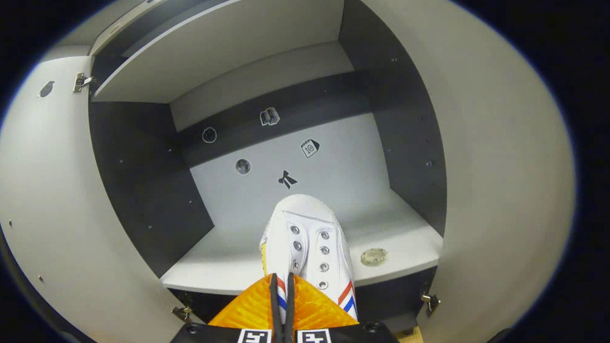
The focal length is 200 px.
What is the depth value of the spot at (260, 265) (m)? 0.267 meters.
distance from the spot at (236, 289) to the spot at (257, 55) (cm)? 51.7 centimeters.
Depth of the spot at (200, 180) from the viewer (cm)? 46.8 centimeters.
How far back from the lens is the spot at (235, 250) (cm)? 32.8 centimeters.
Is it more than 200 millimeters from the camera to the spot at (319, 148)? Yes.
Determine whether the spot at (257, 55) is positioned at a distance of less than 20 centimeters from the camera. No.
